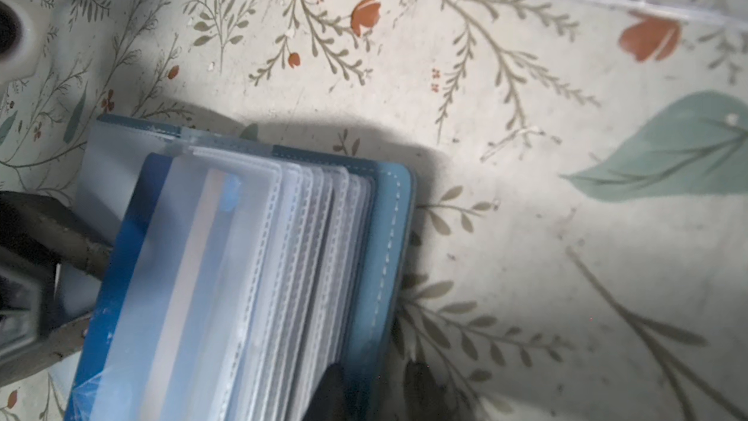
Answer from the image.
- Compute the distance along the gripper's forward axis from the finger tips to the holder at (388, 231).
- approx. 0.8 inches
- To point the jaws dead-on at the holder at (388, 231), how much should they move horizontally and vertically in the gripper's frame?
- right 0.1 inches / up 1.1 inches
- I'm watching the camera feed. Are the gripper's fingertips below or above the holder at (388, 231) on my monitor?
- below
